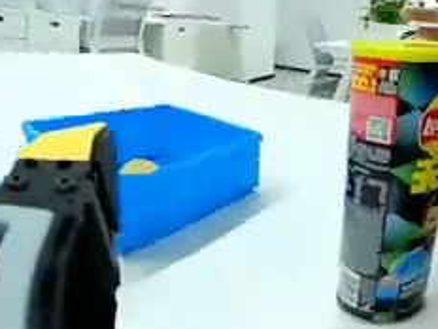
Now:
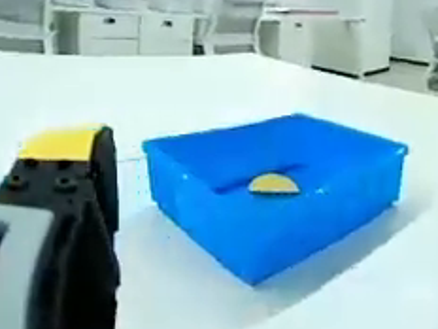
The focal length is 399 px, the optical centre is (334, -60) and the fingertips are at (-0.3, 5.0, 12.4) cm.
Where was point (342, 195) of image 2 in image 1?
[196, 172]
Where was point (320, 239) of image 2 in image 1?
[180, 214]
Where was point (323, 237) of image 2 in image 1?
[184, 212]
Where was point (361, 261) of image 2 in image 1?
[221, 237]
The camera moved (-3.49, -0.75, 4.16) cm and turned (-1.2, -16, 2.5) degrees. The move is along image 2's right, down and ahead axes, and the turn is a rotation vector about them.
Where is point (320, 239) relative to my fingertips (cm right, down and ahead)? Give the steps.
In image 1: (180, 214)
Lens distortion: noticeable, but triangulation still works here
With the camera's turn undone = (180, 214) rotated by (1.2, 16, -2.5) degrees = (310, 190)
Disparity in y = 190 - 239 = -49 px
Pixels from centre = 190 - (-60) = 250 px
Depth = (focal length * move down - pixels from centre * move ahead) / disparity = (399 * (-0.75) - 250 * 4.16) / (-49) = (-299.25 - 1040) / (-49) = -1339.25 / (-49) = 27.3 cm
Right of the camera ≈ -1.3 cm
Down from the camera ≈ 25.7 cm
From the fingertips = (right, down, depth) - fingertips = (-1.3, 25.7, 27.3) - (-0.3, 5.0, 12.4) = (-1.0, 20.7, 14.9) cm
Would closing now pinch that exact spot? no
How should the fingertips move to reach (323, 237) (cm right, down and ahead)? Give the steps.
In image 1: (184, 212)
Lens distortion: noticeable, but triangulation still works here
With the camera's turn undone = (184, 212) rotated by (1.2, 16, -2.5) degrees = (314, 188)
Disparity in y = 188 - 237 = -49 px
Pixels from centre = 188 - (-60) = 248 px
Depth = (focal length * move down - pixels from centre * move ahead) / disparity = (399 * (-0.75) - 248 * 4.16) / (-49) = (-299.25 - 1031.68) / (-49) = -1330.93 / (-49) = 27.2 cm
Right of the camera ≈ -0.9 cm
Down from the camera ≈ 25.4 cm
From the fingertips = (right, down, depth) - fingertips = (-0.9, 25.4, 27.2) - (-0.3, 5.0, 12.4) = (-0.6, 20.4, 14.8) cm
Would closing now pinch that exact spot? no
